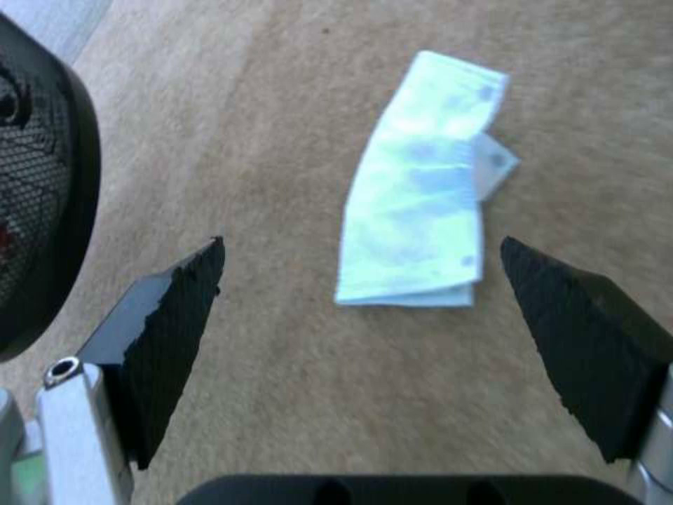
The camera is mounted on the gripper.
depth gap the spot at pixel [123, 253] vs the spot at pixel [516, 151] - 140 millimetres
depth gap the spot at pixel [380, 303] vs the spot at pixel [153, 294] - 102 millimetres
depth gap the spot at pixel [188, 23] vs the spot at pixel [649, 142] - 273 millimetres
